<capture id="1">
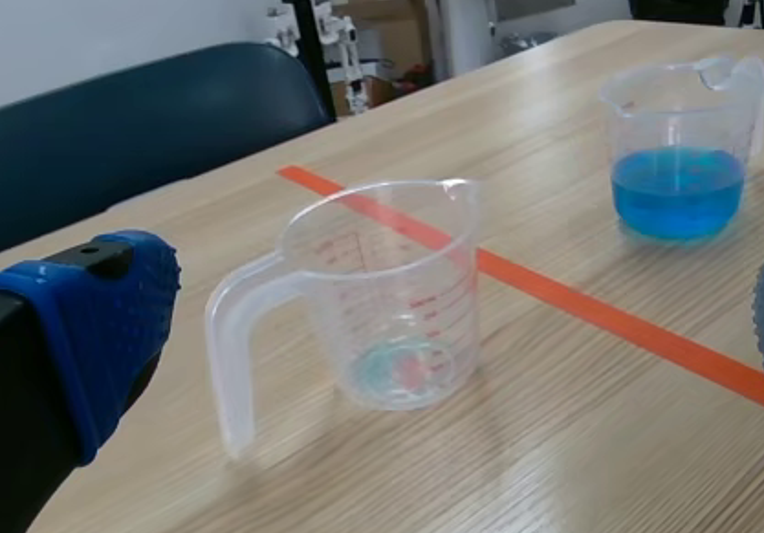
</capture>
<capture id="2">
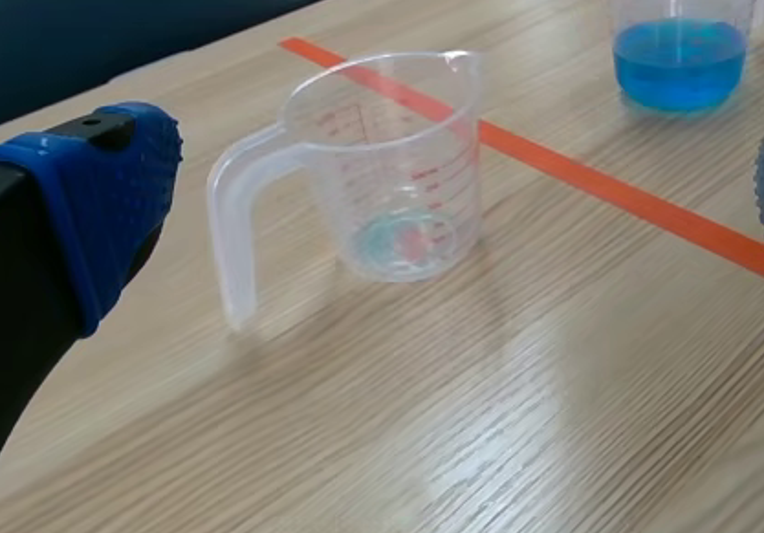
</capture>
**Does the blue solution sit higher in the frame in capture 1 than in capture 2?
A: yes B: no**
B

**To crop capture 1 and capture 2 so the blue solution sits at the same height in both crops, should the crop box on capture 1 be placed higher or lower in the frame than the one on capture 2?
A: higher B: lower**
B

